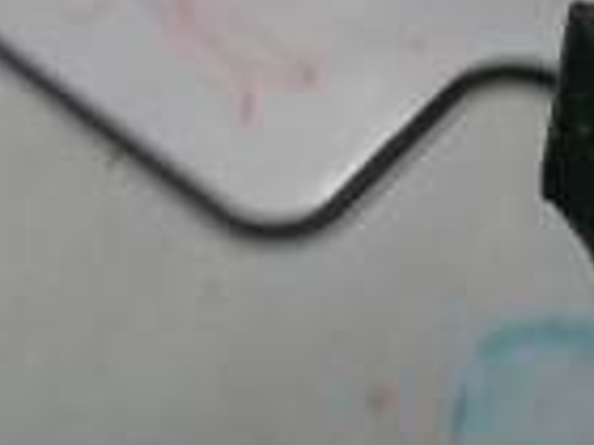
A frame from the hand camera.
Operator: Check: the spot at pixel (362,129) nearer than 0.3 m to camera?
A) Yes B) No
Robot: A) Yes
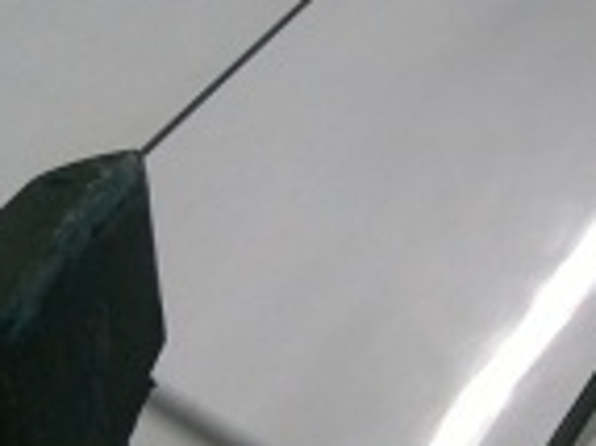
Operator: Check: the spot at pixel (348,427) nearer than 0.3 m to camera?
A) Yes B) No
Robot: A) Yes
